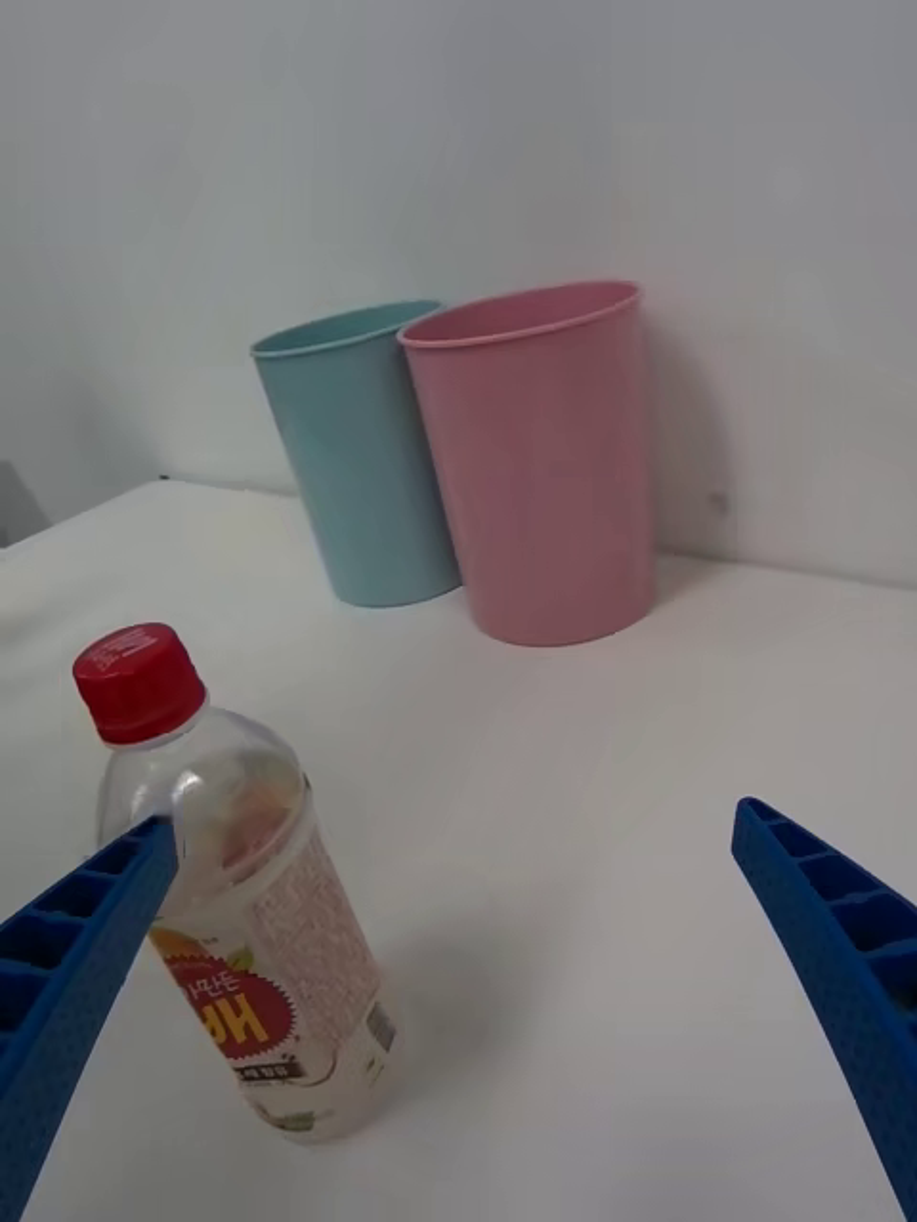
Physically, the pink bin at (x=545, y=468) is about 26.6 cm in length.
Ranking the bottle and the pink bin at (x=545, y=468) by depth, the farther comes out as the pink bin.
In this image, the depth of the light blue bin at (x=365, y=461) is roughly 58.4 cm.
